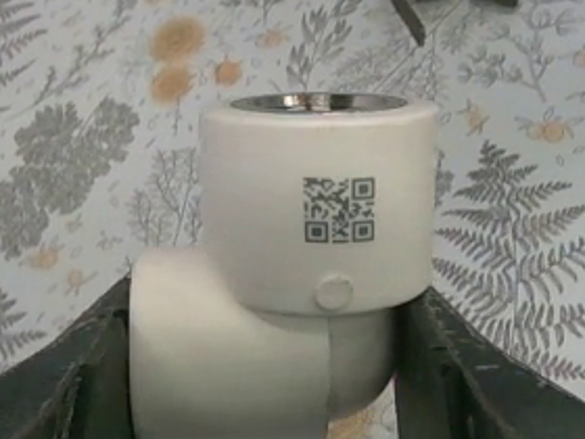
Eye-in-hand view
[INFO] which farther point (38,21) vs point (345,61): point (38,21)
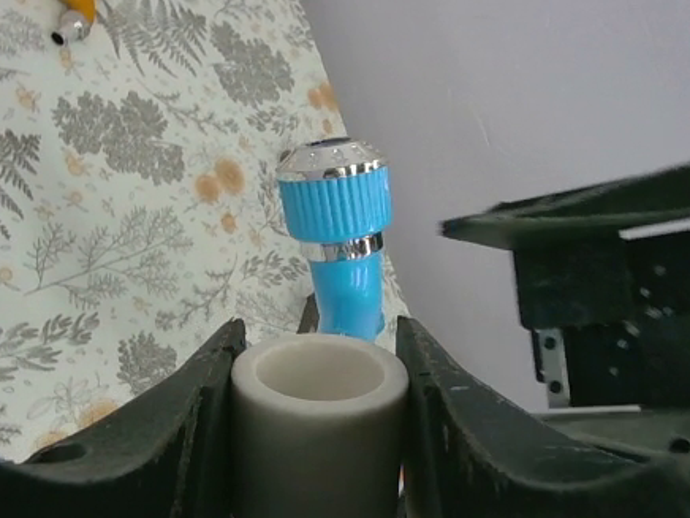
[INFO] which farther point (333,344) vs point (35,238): point (35,238)
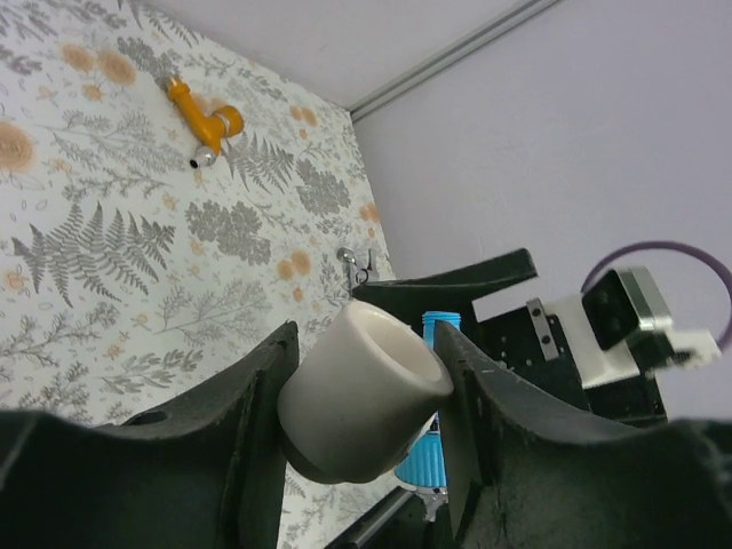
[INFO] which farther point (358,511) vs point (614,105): point (614,105)
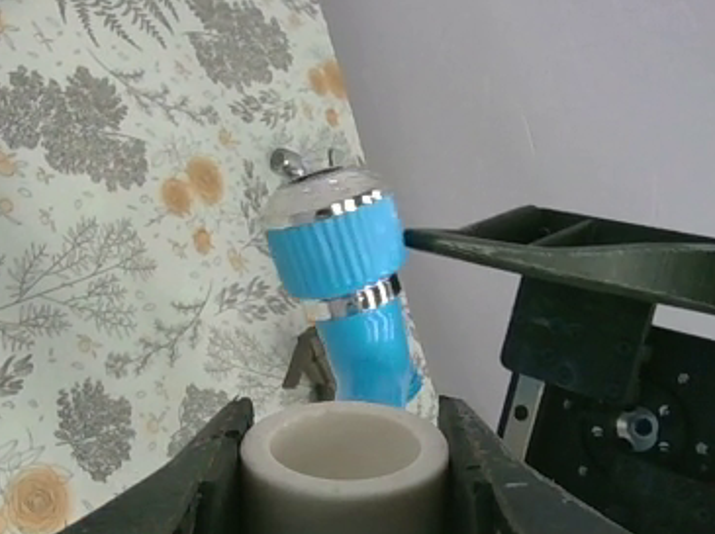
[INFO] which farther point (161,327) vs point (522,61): point (522,61)
